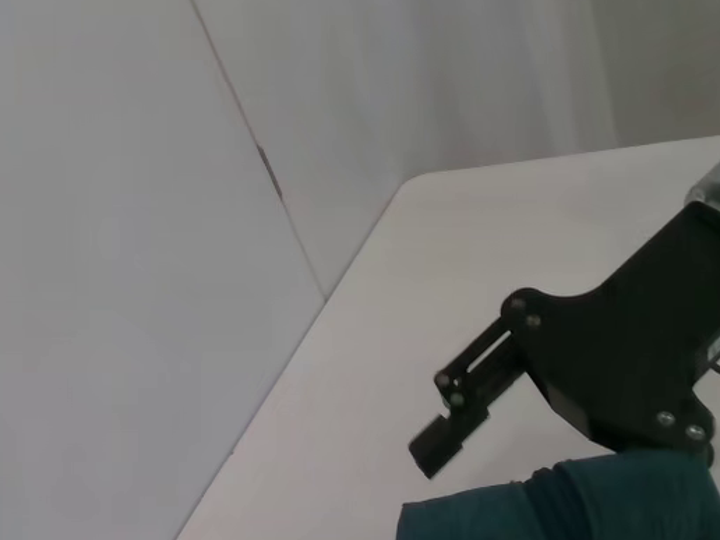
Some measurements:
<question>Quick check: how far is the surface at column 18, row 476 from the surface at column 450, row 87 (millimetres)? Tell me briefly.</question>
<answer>Best guess: 664 millimetres.</answer>
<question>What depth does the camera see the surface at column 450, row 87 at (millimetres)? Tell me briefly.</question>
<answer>It's roughly 955 millimetres from the lens.</answer>
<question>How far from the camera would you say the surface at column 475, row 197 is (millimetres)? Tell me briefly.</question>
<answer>778 millimetres from the camera.</answer>
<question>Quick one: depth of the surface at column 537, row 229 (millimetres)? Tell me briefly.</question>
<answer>I'd say 700 millimetres.</answer>
